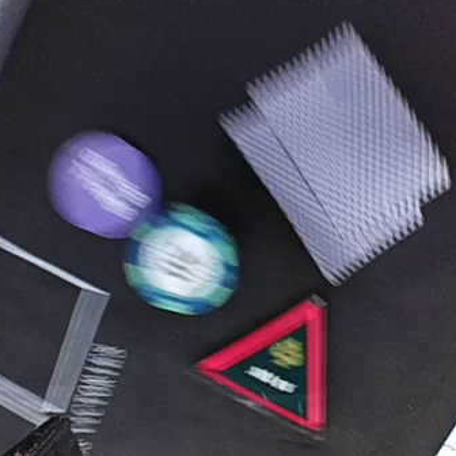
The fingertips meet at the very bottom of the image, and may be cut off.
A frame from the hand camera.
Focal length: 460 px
The distance from the fingertips to the purple disc is 0.16 m.
